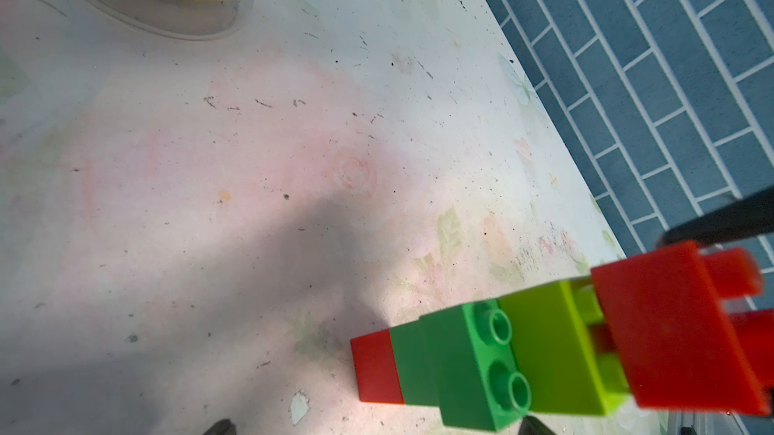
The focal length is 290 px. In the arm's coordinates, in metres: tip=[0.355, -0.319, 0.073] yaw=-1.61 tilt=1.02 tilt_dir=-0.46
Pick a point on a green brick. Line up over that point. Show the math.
Green brick: pixel (576, 379)
Where the gripper would land: (308, 413)
Offset right in the picture ≈ 0.034 m
Offset up in the picture ≈ 0.011 m
Picture right, in the arm's axes = (cos(yaw), sin(yaw)) = (cos(-1.61), sin(-1.61)) = (-0.039, -0.999)
Picture up, in the arm's axes = (-sin(yaw), cos(yaw)) = (0.999, -0.039)
Move = offset right × picture right + offset up × picture up = 0.034 × (-0.039, -0.999) + 0.011 × (0.999, -0.039) = (0.010, -0.034) m
New position = tip + move = (0.355, -0.319) + (0.010, -0.034) = (0.365, -0.353) m
Length of the move = √(0.010² + (-0.034)²) = 0.035 m
Lined up before moving (within 0.02 m)? 0.035 ≥ 0.02, so no
